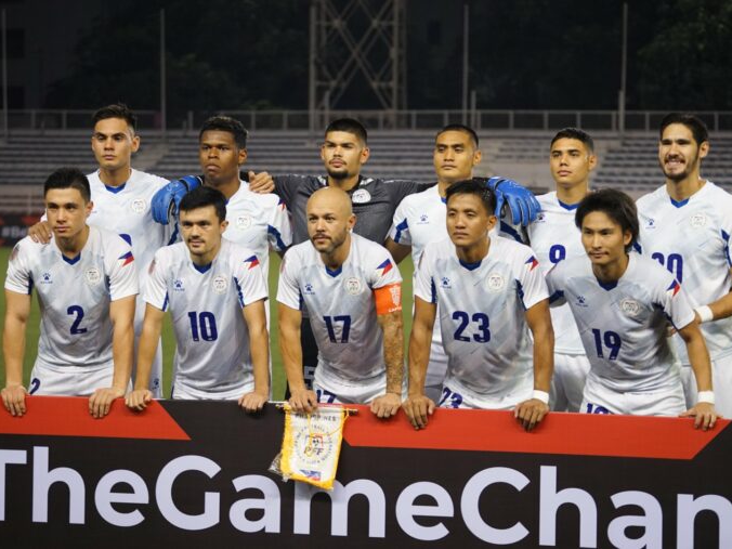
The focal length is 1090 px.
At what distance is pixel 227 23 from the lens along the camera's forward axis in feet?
176

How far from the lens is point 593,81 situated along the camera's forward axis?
167 feet

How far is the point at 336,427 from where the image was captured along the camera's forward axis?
4934mm

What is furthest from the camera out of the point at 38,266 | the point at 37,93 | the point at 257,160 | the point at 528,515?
the point at 37,93

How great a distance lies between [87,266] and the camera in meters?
6.06

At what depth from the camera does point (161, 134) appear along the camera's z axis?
43166 mm

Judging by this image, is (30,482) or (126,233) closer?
(30,482)

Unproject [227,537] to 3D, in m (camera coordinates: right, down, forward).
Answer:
(-0.63, 1.20, 4.97)

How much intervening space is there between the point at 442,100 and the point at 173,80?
1285 centimetres

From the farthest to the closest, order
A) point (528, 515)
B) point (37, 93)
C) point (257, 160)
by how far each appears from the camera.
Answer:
1. point (37, 93)
2. point (257, 160)
3. point (528, 515)

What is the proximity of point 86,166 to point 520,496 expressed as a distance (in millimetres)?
37679

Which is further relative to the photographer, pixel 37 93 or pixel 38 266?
pixel 37 93

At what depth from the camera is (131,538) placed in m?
5.01

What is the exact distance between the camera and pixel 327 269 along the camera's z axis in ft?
19.0

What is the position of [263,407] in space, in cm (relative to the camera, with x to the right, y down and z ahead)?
(-47, 61, 498)

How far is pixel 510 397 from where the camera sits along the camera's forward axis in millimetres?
5914

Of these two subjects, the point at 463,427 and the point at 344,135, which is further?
the point at 344,135

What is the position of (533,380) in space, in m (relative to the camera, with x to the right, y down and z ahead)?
(0.90, 0.57, 5.85)

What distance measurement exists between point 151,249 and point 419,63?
47455 mm

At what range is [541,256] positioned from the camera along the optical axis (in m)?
6.46

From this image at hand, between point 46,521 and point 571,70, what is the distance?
48.2 metres

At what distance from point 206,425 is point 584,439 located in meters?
1.71

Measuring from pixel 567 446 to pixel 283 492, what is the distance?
130 cm
